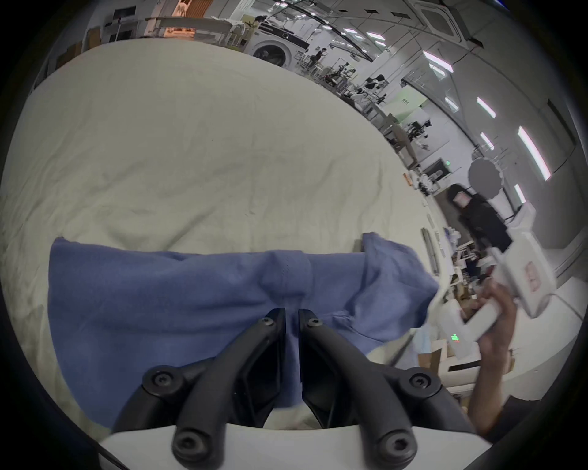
Input: Which object, the point at 160,212 or the point at 405,137, has more distance to the camera?
Output: point at 405,137
Input: Range to the point at 338,160 (cm)?
Output: 30.9
Input: Estimate the distance between the camera and the point at 349,101. [cm]
Output: 370.9
